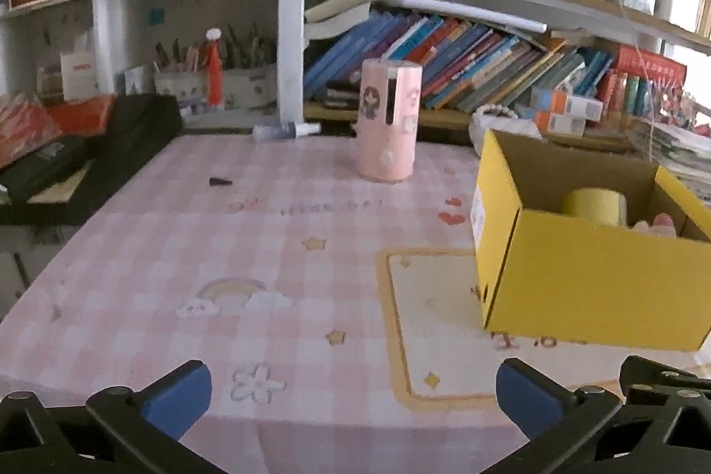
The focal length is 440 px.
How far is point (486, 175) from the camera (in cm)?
46.4
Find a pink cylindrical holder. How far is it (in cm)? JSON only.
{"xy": [391, 86], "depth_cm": 54.7}
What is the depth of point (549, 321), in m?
0.354
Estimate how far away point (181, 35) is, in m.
0.933
